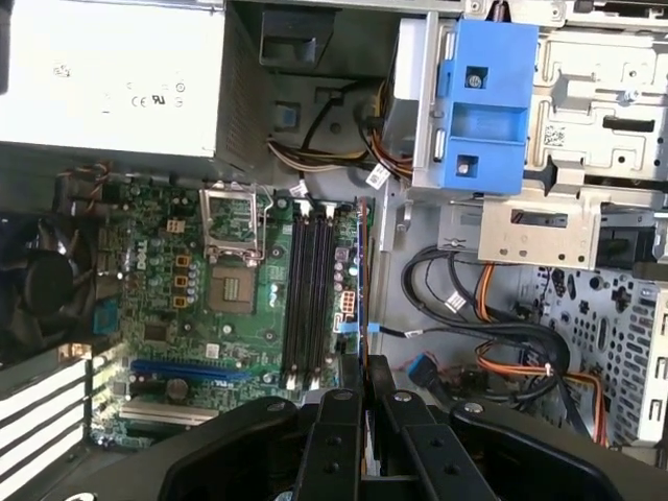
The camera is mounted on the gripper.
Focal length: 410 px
> How far is the surface at (292, 280) to the surface at (1, 396), in cm?
22.2 cm
> Depth reading at the surface at (348, 138), in cm?
36.4 cm
> Guess how far the surface at (602, 88) is from the lens. In cm, please.
20.6 cm
> Is the surface at (376, 445) out past 20 cm from the camera? Reply YES or NO.
NO
> In this photo, does the surface at (633, 156) lie less than 30 cm from the point the shot was taken from? Reply YES or NO.
YES
> Which object has the greater depth, the surface at (292, 280) or the surface at (219, 84)?
the surface at (292, 280)
> From where this photo was taken, how far away is the surface at (1, 396), in cm?
28.2 cm
> How far apart are the surface at (348, 138) and the surface at (602, 88) in real space, point to point, in cm?
20.1 cm
